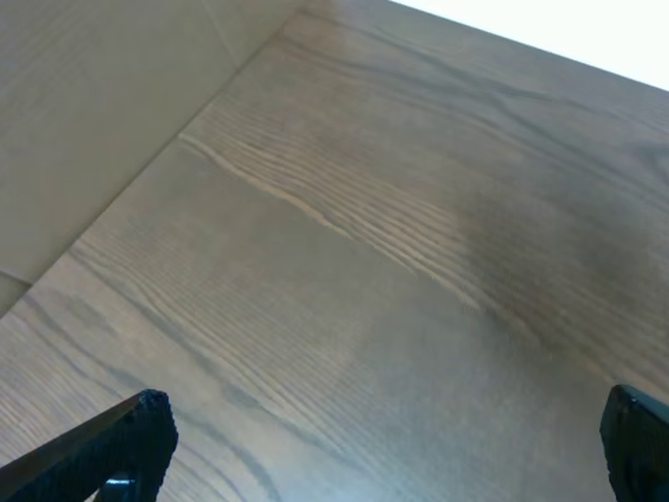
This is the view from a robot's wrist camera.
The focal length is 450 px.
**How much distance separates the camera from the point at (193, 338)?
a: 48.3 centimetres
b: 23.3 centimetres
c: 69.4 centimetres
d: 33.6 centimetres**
a

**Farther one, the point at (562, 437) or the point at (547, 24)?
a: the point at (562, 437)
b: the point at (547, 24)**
b

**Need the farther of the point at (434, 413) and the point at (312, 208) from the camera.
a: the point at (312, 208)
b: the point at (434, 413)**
a

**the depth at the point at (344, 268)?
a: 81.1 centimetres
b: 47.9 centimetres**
b

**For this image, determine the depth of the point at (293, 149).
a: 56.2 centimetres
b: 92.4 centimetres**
a

